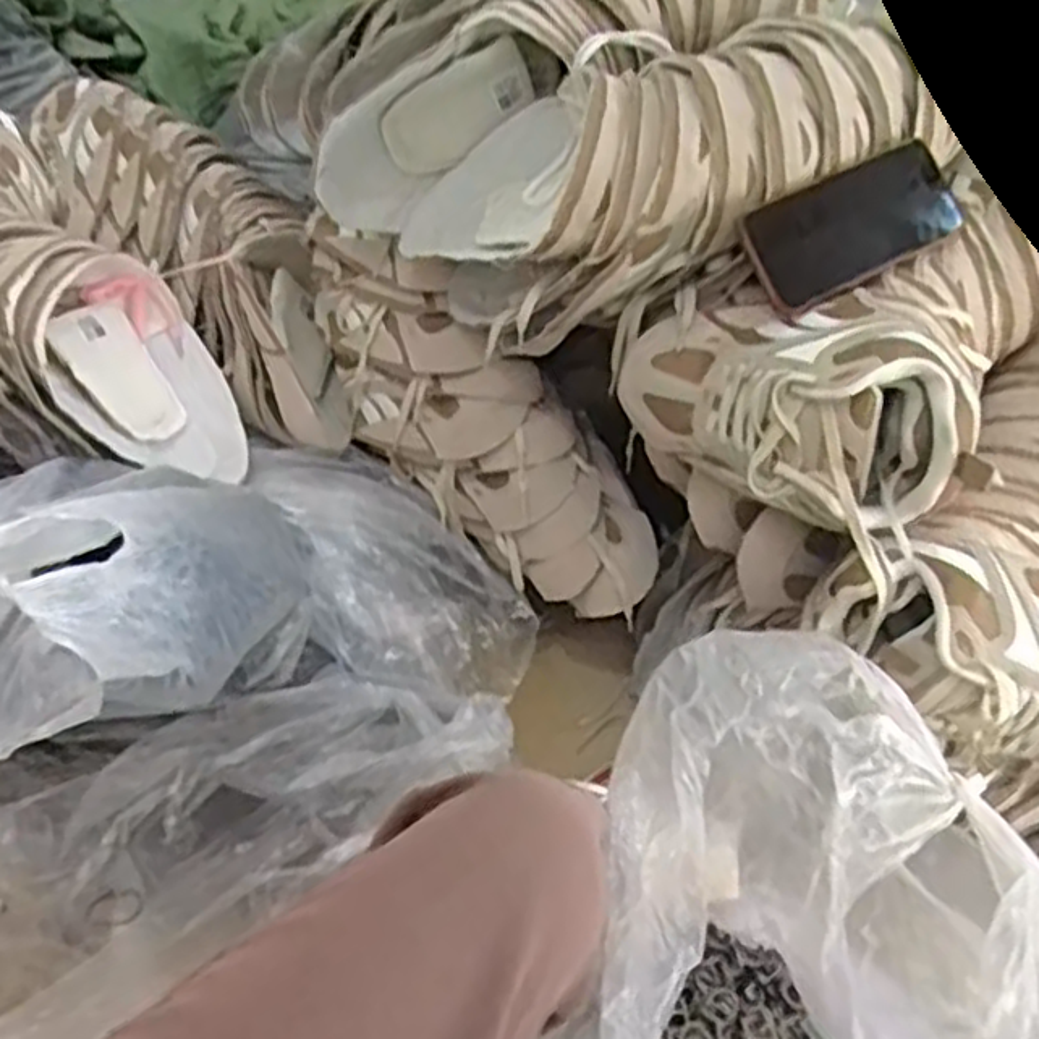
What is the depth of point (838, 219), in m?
0.680
